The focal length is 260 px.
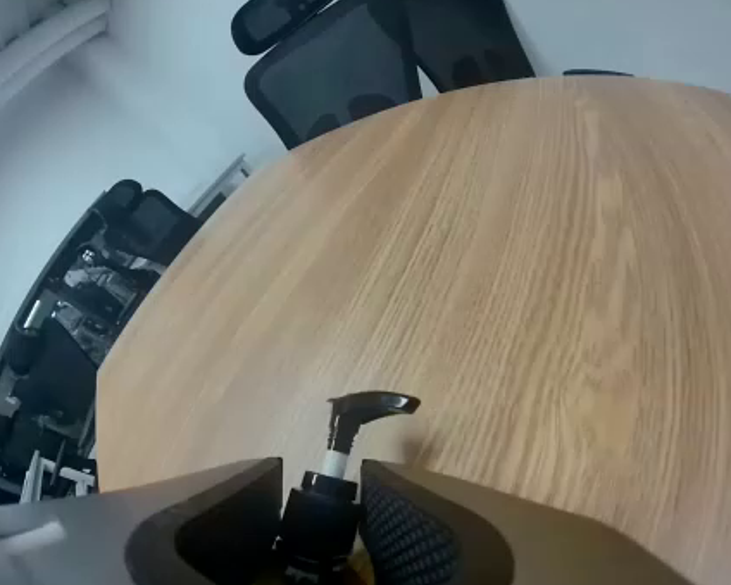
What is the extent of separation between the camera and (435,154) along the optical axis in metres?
0.232

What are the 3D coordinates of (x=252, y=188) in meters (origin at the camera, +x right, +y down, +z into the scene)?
(-0.240, -0.236, 0.536)

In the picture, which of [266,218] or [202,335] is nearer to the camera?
[202,335]

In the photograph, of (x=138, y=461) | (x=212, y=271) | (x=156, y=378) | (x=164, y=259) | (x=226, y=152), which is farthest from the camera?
(x=226, y=152)

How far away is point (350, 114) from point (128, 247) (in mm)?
982

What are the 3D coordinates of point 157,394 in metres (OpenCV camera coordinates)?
(-0.229, 0.105, 0.217)

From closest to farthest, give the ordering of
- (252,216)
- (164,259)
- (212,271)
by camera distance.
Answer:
1. (212,271)
2. (252,216)
3. (164,259)

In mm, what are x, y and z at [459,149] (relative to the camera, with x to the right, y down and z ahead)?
(82, -125, 217)

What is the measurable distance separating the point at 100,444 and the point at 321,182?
0.489 m

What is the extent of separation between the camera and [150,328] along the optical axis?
353mm

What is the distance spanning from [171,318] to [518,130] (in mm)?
464

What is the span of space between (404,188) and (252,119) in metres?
1.388

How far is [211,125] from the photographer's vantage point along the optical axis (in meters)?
1.267

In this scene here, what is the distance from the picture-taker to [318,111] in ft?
1.932

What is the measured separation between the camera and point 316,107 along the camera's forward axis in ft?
1.916

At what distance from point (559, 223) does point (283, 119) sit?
72.7 centimetres

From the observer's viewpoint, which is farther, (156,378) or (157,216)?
(157,216)

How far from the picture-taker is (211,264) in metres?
0.365

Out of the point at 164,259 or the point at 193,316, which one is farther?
the point at 164,259

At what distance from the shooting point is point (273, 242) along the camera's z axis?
28.5 cm

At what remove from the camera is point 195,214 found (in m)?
1.148

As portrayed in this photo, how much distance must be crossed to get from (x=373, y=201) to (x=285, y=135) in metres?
0.591

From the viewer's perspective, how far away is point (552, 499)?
6.0 centimetres
